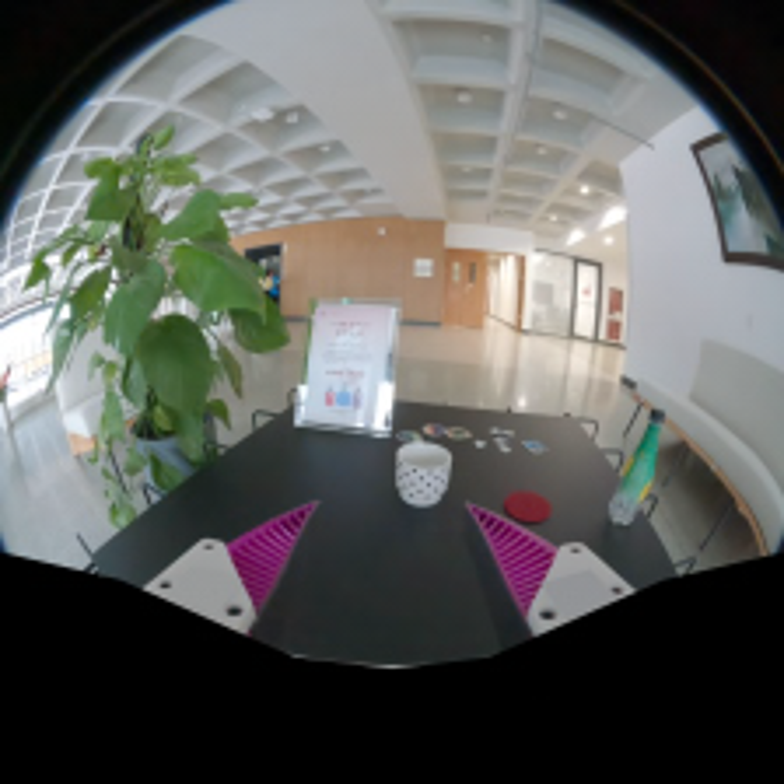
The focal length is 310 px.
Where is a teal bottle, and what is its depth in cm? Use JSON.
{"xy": [638, 474], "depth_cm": 35.4}
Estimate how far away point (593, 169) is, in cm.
288.3
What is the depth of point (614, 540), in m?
0.353
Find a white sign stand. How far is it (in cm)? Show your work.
Pixel: (351, 365)
Edge pixels: (308, 366), (392, 371)
Size in the image = sqrt((392 - 308)^2 + (371 - 366)^2) = 84 px
Real size ≈ 21.4 cm
Distance from the camera = focal length * real size / size in the image = 310 * 21.4 / 84 = 79.0 cm
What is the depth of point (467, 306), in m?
6.977
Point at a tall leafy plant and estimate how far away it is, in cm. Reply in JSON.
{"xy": [148, 309], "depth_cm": 38.4}
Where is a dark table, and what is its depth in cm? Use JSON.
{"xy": [334, 579], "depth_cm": 32.2}
